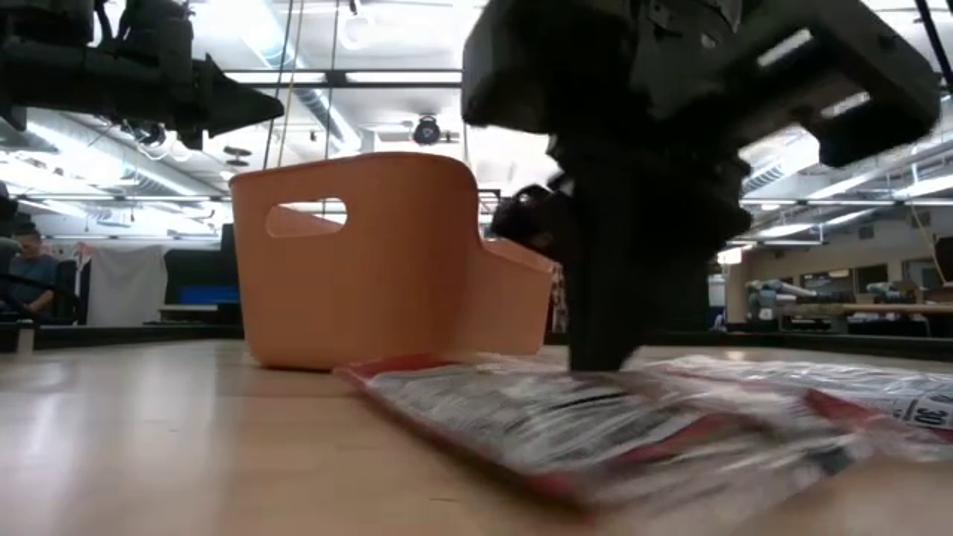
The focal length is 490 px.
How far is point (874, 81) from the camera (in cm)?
11.6
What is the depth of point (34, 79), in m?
0.389
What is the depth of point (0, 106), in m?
0.382
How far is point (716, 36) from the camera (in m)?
0.130
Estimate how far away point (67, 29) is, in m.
0.412
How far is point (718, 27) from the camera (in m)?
0.131
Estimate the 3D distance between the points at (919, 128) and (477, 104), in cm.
13.6
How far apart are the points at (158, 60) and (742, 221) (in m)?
0.413
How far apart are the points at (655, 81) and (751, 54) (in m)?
0.059
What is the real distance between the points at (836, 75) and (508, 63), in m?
0.092
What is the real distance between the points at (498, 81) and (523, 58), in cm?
1.7
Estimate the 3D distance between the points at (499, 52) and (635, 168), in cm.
6.1
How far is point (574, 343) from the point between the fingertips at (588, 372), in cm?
1.2
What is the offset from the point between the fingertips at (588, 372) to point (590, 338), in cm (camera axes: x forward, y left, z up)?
-0.4, 0.1, 1.3
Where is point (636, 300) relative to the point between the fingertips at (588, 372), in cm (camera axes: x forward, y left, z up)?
-0.2, -1.6, 2.6
